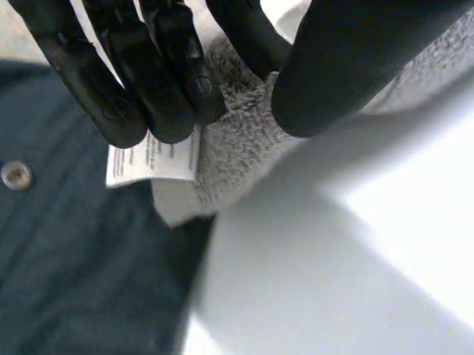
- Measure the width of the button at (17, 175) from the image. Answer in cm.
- ~1.6 cm
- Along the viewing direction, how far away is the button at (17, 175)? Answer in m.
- ~0.202 m
